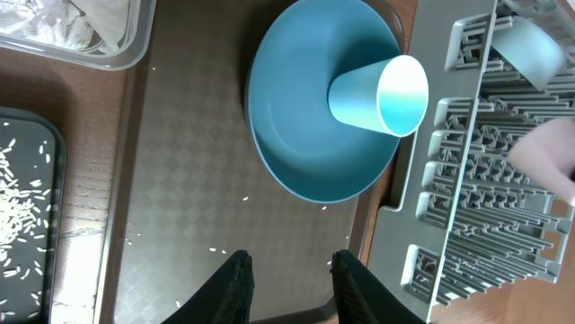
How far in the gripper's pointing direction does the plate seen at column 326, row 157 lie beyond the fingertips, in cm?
24.1 cm
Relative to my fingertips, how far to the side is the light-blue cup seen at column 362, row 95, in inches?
Right 2.7 in
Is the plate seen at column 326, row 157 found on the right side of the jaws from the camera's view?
Yes
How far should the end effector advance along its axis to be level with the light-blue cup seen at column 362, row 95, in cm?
20.4 cm
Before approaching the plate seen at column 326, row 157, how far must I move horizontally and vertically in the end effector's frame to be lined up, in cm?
Right 4.4 cm, then down 7.5 cm
